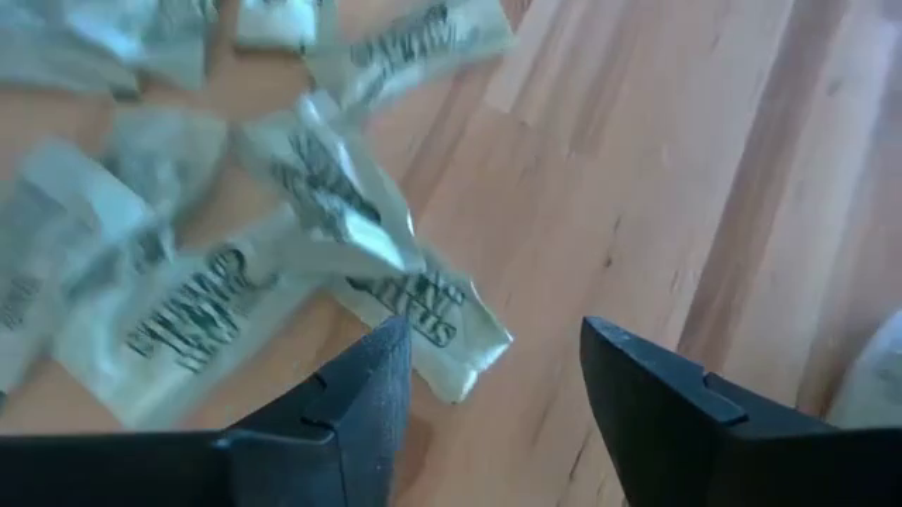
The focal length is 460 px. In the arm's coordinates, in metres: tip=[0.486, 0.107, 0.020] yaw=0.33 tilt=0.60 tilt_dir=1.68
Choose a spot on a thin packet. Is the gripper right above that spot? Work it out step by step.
Thin packet: pixel (461, 338)
Where the gripper would land: (487, 336)
Gap right in the picture ≈ -0.007 m
Gap up in the picture ≈ -0.001 m
Picture right, in the arm's axes = (cos(yaw), sin(yaw)) = (cos(0.33), sin(0.33)) = (0.946, 0.324)
Picture up, in the arm's axes = (-sin(yaw), cos(yaw)) = (-0.324, 0.946)
Move = gap right * picture right + gap up * picture up = -0.007 * (0.946, 0.324) + (-0.001) * (-0.324, 0.946) = (-0.006, -0.003) m
Target = tip + move = (0.486, 0.107) + (-0.006, -0.003) = (0.480, 0.104) m
Length of the move = sqrt((-0.006)^2 + (-0.003)^2) = 0.007 m
Lined up (within 0.02 m)? 0.007 < 0.02, so yes
